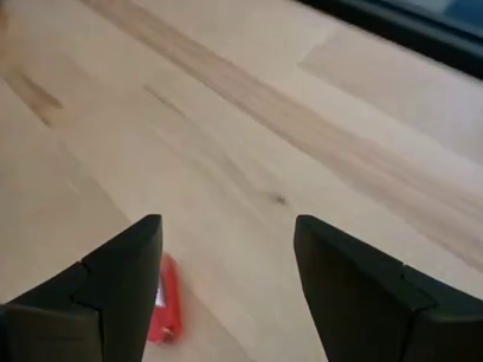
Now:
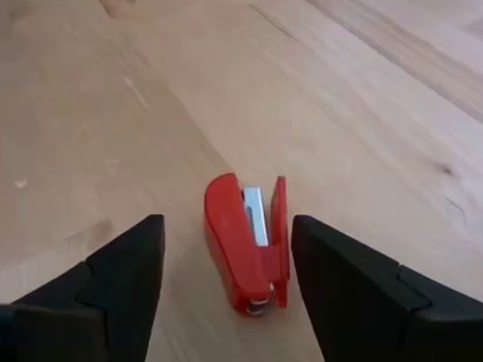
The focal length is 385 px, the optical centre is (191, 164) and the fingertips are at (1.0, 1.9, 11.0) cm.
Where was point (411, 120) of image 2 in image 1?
[258, 163]
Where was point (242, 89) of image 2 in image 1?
[145, 169]
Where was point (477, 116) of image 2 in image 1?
[304, 148]
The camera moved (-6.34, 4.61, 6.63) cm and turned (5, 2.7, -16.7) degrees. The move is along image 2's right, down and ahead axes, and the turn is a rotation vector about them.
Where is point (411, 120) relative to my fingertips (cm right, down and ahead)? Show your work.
Match in image 1: (258, 163)
Lens distortion: small
Corrected for the turn = (258, 163) rotated by (-5, -2.7, 16.7) degrees = (233, 213)
Disparity in x = 233 - 411 = -178 px
Pixels from centre = 233 - 191 = 42 px
Depth = (focal length * move right - pixels from centre * move ahead) / disparity = (385 * (-6.34) - 42 * 6.63) / (-178) = (-2440.9 - 278.46) / (-178) = -2719.36 / (-178) = 15.3 cm
Right of the camera = (x - centre x) * depth / focal length = (411 - 191) * 15.3 / 385 = 8.7 cm
Down from the camera = (y - centre y) * depth / focal length = (120 - 164) * 15.3 / 385 = -1.7 cm
From the fingertips = (right, down, depth) - fingertips = (8.7, -1.7, 15.3) - (1.0, 1.9, 11.0) = (7.7, -3.6, 4.3) cm
Is that point where the fingertips would close? no
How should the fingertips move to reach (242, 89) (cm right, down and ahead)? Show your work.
Match in image 1: (145, 169)
Lens distortion: small
Corrected for the turn = (145, 169) rotated by (-5, -2.7, 16.7) degrees = (122, 186)
Disparity in x = 122 - 242 = -120 px
Pixels from centre = 122 - 191 = -69 px
Depth = (focal length * move right - pixels from centre * move ahead) / disparity = (385 * (-6.34) - (-69) * 6.63) / (-120) = (-2440.9 - (-457.47)) / (-120) = -1983.43 / (-120) = 16.5 cm
Right of the camera = (x - centre x) * depth / focal length = (242 - 191) * 16.5 / 385 = 2.2 cm
Down from the camera = (y - centre y) * depth / focal length = (89 - 164) * 16.5 / 385 = -3.2 cm
From the fingertips = (right, down, depth) - fingertips = (2.2, -3.2, 16.5) - (1.0, 1.9, 11.0) = (1.2, -5.1, 5.5) cm
Is that point where the fingertips would close? no
